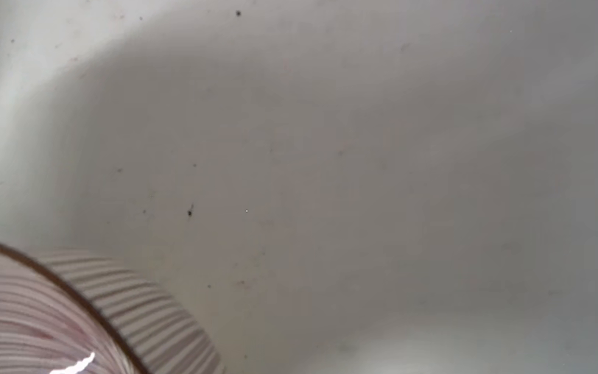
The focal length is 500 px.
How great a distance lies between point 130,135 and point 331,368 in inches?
3.18

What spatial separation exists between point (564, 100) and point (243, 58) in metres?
0.069

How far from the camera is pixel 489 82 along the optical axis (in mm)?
110

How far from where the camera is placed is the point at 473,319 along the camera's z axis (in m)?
0.119

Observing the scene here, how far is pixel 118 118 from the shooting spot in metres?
0.139

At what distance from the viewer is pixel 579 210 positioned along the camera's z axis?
0.357ft

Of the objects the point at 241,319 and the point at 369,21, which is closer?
the point at 369,21

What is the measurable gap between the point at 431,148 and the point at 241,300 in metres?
0.062

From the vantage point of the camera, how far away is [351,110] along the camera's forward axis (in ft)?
0.390

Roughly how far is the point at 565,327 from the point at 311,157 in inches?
2.44

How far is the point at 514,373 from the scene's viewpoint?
0.387ft

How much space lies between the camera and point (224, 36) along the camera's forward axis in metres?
0.125

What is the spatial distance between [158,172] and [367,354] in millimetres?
71

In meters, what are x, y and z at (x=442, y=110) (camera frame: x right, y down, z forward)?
(0.030, -0.016, 0.113)

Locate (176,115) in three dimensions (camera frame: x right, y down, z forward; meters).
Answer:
(-0.034, -0.019, 0.133)

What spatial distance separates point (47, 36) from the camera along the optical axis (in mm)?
142

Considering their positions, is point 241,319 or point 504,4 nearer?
point 504,4

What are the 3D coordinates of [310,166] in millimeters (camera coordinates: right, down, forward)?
(2, -5, 124)

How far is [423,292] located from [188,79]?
0.250 ft

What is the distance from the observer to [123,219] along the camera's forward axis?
14.4cm
